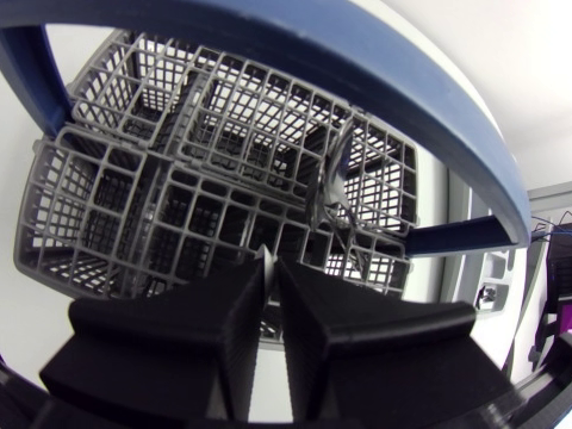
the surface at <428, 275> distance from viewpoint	34.7 cm
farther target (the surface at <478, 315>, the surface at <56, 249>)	the surface at <478, 315>
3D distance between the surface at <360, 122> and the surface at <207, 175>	10.5 cm
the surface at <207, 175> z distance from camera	11.7 cm
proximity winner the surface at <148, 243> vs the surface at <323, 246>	the surface at <148, 243>
